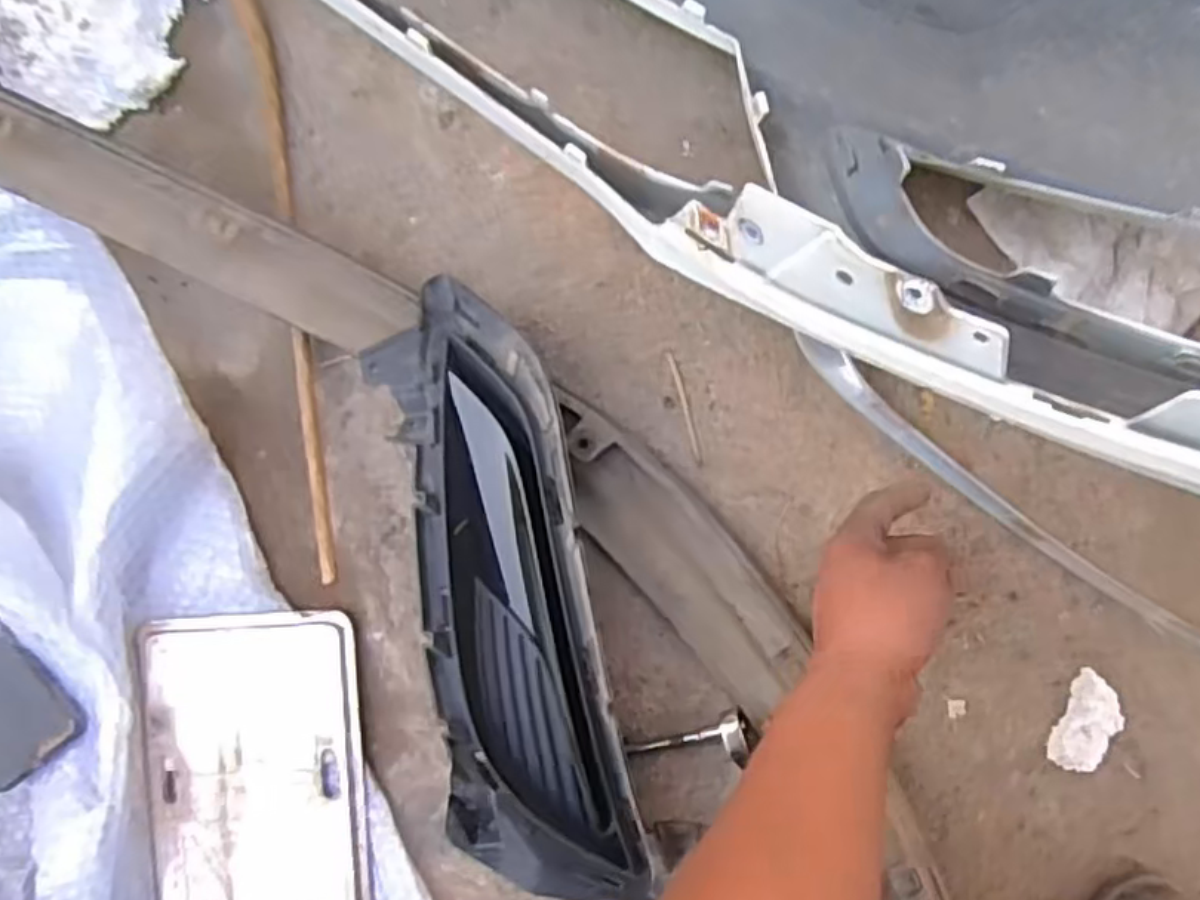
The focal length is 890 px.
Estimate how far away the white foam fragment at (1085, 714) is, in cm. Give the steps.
Edge pixels: (1104, 678), (1064, 771)
Real size ≈ 6.8 cm
Apparent size = √((1104 − 1064)² + (771 − 678)²) = 101 px
Distance = focal length × real size / apparent size = 890 × 6.8 / 101 = 59.9 cm
